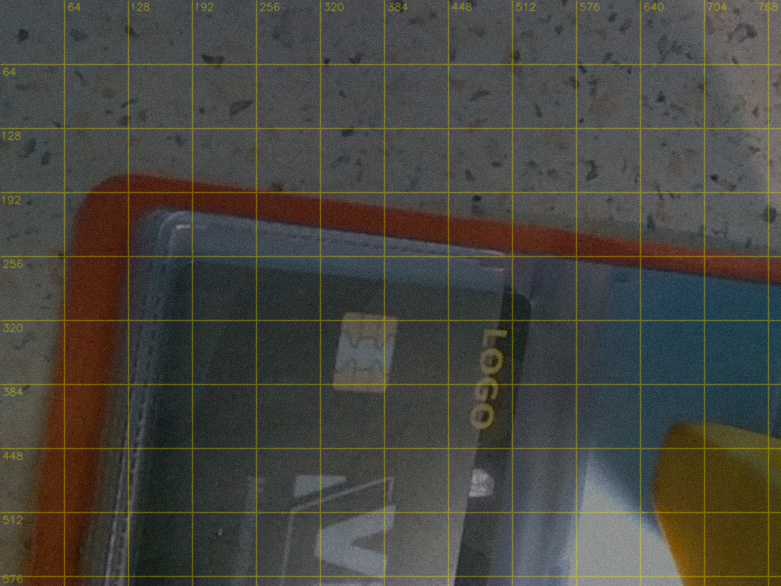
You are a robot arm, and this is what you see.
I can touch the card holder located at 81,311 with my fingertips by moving 31 mm left, 14 mm up and 12 mm forward.
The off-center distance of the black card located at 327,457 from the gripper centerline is 4 mm right.
